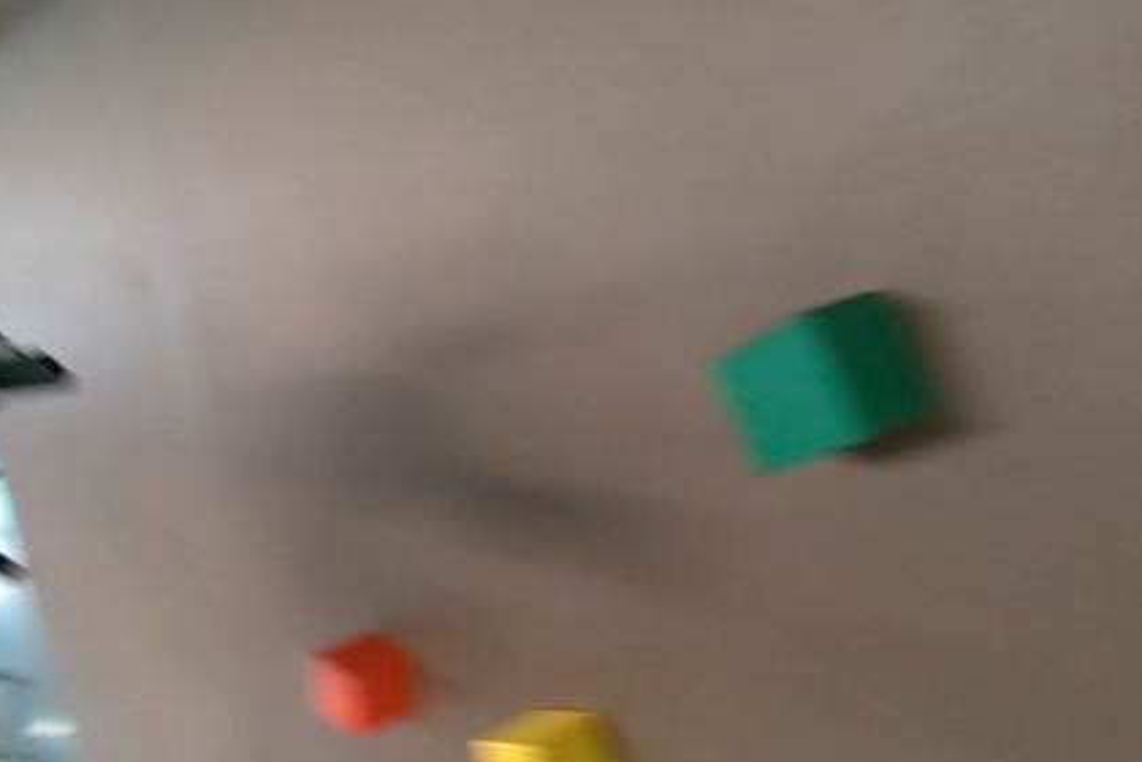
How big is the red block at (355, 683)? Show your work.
Physical span ≈ 7.3 cm
Edges: (310, 683), (413, 683)
Span in pixels = 413 - 310 = 103 px
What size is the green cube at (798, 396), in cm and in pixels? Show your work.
Physical span ≈ 6.9 cm
Edges: (735, 428), (910, 340)
Span in pixels = √((910 - 735)² + (428 - 340)²) = 196 px
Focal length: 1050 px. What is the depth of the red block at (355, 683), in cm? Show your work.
Depth = focal length × physical span / span in pixels = 1050 × 7.3 / 103 = 74.4 cm
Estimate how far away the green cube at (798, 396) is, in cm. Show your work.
Depth = focal length × physical span / span in pixels = 1050 × 6.9 / 196 = 37.0 cm
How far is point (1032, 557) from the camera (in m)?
0.371
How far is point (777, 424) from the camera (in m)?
0.377
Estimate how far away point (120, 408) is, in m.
1.021
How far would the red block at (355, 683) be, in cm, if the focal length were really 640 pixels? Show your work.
Depth = focal length × physical span / span in pixels = 640 × 7.3 / 103 = 45.4 cm
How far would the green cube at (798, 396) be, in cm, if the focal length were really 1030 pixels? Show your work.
Depth = focal length × physical span / span in pixels = 1030 × 6.9 / 196 = 36.3 cm
